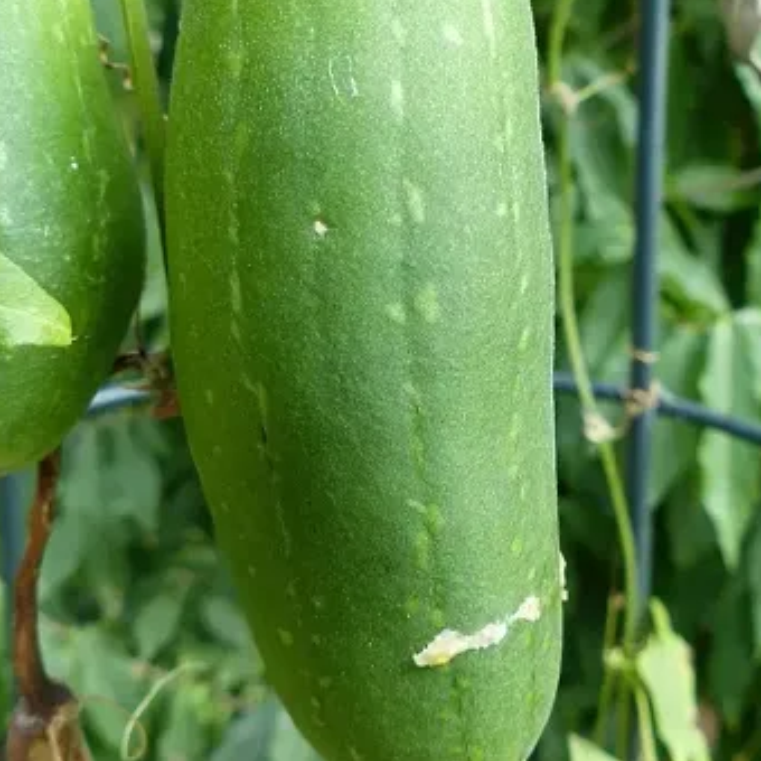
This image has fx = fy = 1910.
Operator: For this image, determine the depth of the large green gourd at pixel [370, 307]. (Unit: m) Round it. Tell me briefly.
Robot: It's 0.20 metres away.
Operator: is the camera less than 0.09 metres away from the point at [354, 90]
Robot: nope
Operator: Please give distance of the white blemish on gourd at pixel [477, 639] from the large green gourd at pixel [370, 307]. (Unit: m) Round it. Tell me briefly.
Robot: ~0.04 metres
Operator: Judging from the image, how far is the point at [354, 90] from the point at [365, 417] in m? Round it. Tell me briefly.
Robot: Roughly 0.03 metres.
Operator: If you stretched a string from the point at [106, 207] straight to the point at [404, 498], how long would it be in m? Round it. Tell me briefly.
Robot: Roughly 0.05 metres in a straight line.
Operator: From the camera, how far is the white blemish on gourd at pixel [477, 639] in m? Round it. Tell me briefly.
Robot: Depth: 0.21 metres.
